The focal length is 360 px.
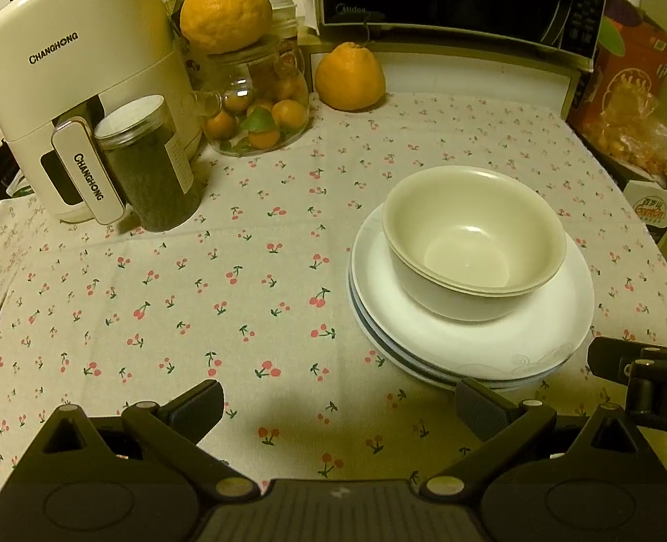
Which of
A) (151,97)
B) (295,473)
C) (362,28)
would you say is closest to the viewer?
(295,473)

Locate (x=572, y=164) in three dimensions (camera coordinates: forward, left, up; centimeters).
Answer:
(38.3, -31.7, 14.9)

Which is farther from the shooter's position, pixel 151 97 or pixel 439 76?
pixel 439 76

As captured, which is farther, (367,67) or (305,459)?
(367,67)

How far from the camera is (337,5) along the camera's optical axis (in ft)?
1.226

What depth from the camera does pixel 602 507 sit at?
0.039 metres

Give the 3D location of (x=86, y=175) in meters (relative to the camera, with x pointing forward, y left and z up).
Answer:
(0.254, 0.219, 0.089)

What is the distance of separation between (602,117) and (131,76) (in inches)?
33.35

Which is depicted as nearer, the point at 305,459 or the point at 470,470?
the point at 470,470

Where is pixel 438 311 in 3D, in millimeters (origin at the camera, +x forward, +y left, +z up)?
(201, -61, -23)

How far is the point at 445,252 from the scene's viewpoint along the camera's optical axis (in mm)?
235

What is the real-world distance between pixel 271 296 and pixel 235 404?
8.7cm

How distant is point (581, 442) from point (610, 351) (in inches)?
3.49

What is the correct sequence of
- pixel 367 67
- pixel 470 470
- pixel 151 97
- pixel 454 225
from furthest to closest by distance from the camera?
pixel 367 67 → pixel 151 97 → pixel 454 225 → pixel 470 470

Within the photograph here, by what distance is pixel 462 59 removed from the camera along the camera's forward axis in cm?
47.2

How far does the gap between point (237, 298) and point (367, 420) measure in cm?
13.4

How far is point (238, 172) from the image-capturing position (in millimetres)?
368

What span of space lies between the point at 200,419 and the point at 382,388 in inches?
5.35

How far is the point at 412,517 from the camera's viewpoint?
0.047m

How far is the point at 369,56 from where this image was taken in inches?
15.93

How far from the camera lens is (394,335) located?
0.635 ft

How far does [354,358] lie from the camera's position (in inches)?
9.09

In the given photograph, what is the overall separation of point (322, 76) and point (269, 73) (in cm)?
9.8
